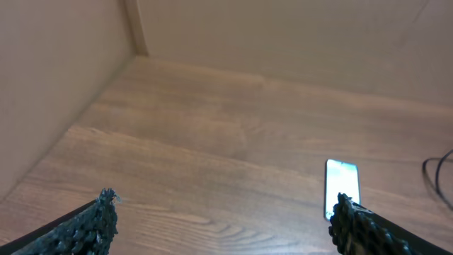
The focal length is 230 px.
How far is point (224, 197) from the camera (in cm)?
52.5
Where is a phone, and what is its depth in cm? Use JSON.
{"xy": [342, 171], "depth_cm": 57.2}
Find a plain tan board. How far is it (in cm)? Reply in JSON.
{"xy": [66, 45], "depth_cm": 60.3}
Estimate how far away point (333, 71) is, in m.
0.758
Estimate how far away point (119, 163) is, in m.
0.575
